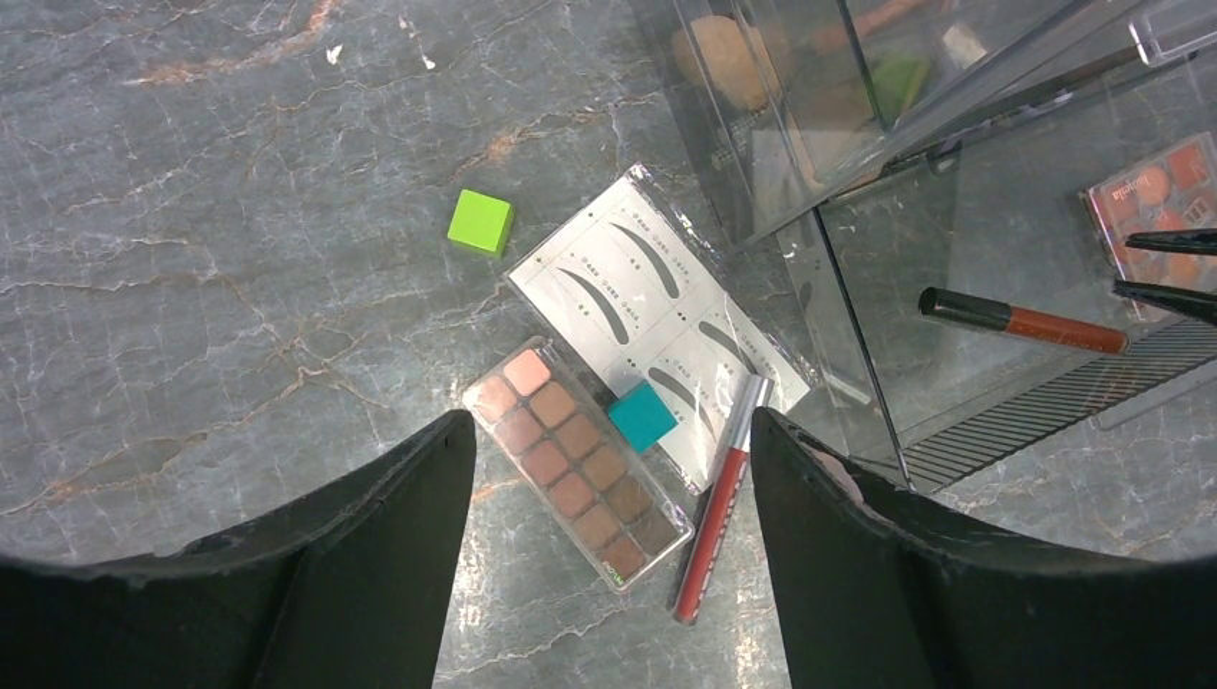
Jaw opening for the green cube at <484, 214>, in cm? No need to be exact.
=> 3 cm
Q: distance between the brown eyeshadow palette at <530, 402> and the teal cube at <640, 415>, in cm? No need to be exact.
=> 6 cm
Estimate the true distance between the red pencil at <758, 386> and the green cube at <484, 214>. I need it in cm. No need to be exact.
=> 16 cm
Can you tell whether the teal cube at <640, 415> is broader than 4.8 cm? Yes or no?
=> no
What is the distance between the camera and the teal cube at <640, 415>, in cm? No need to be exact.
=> 30 cm
